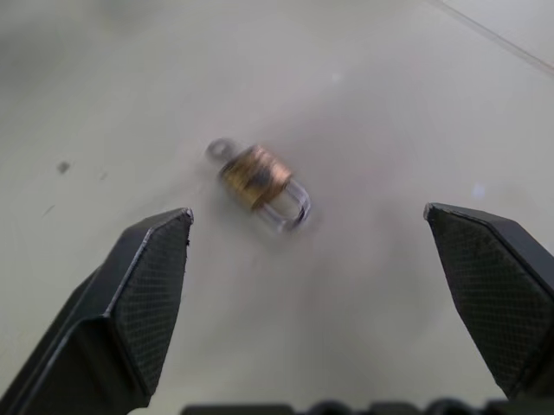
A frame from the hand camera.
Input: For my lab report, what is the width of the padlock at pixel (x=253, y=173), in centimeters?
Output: About 2.5 cm
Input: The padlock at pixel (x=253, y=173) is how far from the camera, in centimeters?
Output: About 14.8 cm
